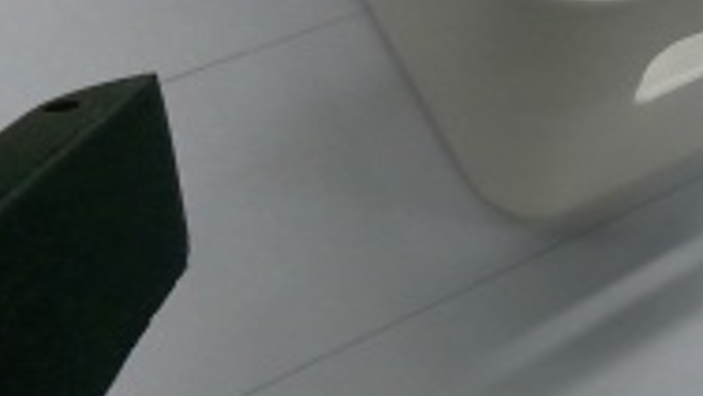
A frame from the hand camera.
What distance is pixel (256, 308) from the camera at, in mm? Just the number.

204

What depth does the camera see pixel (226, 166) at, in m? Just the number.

0.224

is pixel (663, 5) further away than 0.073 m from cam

Yep.

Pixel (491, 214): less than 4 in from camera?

Nope.

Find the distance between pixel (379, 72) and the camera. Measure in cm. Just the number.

23.4

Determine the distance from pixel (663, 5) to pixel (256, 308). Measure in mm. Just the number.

122

